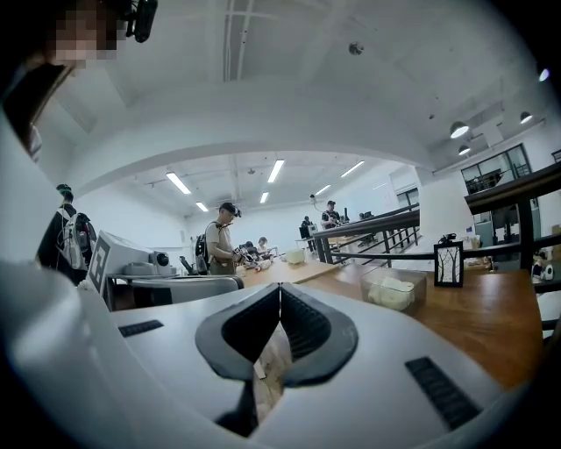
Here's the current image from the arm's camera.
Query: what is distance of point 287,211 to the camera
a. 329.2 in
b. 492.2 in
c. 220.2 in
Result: c
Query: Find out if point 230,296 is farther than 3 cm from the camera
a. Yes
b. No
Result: a
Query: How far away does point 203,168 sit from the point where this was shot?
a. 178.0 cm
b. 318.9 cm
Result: b
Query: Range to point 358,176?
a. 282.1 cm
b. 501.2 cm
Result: b
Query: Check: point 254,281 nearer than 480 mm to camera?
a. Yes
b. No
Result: b
